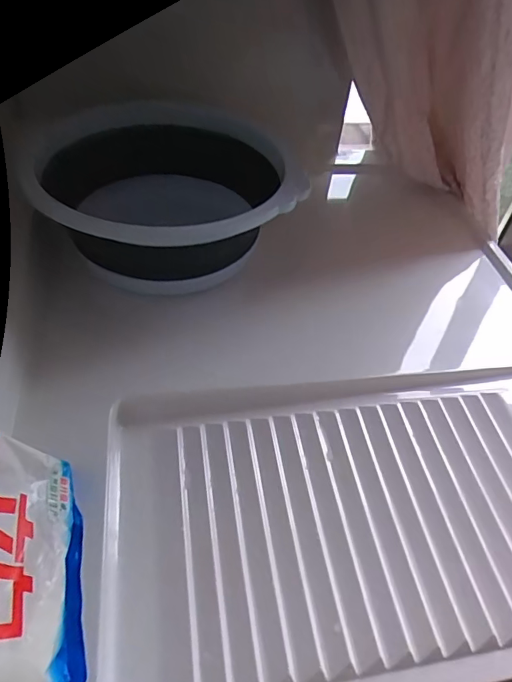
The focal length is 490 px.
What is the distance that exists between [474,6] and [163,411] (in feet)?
1.718

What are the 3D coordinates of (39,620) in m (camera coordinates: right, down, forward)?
(-0.130, 0.168, 0.294)

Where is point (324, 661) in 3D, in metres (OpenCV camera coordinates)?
(0.047, 0.222, 0.339)

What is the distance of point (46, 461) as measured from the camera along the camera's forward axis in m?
0.357

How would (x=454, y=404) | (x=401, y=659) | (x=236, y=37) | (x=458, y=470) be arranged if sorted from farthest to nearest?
(x=236, y=37)
(x=454, y=404)
(x=458, y=470)
(x=401, y=659)

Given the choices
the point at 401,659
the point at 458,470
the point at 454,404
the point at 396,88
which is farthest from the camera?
the point at 396,88

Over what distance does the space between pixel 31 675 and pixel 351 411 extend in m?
0.320

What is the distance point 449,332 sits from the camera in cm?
170.3

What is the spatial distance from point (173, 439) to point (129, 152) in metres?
0.361

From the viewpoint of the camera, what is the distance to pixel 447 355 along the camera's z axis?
5.764ft

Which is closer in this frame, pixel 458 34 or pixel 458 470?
pixel 458 470

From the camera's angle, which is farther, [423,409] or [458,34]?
[458,34]

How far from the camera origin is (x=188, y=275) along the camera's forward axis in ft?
1.657

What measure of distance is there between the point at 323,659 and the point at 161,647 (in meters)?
0.113

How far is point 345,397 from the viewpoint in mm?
489

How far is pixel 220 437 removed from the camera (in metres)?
0.448

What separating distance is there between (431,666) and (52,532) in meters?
0.278

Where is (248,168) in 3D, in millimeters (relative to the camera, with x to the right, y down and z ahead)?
(-10, -215, 609)

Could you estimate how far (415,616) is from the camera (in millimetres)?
361

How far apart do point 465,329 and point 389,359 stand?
1.090 metres

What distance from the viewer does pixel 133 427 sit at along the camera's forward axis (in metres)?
0.450

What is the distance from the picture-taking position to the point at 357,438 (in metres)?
0.460

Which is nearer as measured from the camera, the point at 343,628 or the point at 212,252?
the point at 343,628
